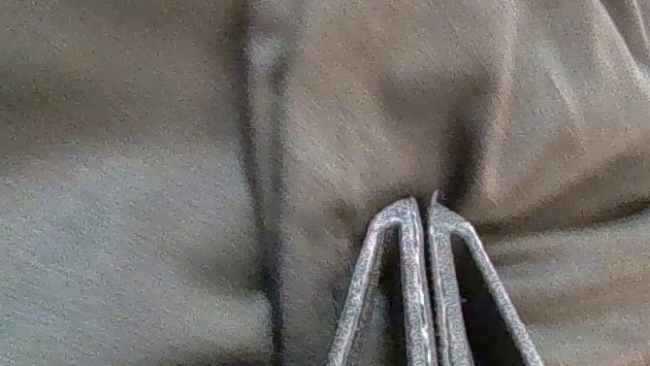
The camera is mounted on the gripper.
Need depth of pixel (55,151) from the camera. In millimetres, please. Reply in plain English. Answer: In camera coordinates, pixel (55,151) has a depth of 95 millimetres.
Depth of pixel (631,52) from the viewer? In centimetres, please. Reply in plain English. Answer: The range from the camera to pixel (631,52) is 15.7 centimetres.
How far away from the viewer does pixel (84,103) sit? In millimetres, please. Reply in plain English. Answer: In camera coordinates, pixel (84,103) has a depth of 97 millimetres.
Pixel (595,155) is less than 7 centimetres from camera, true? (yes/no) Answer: no
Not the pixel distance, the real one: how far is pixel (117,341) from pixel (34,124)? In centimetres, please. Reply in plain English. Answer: A straight line from pixel (117,341) to pixel (34,124) would be 3.4 centimetres long.
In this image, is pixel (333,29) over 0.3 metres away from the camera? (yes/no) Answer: no
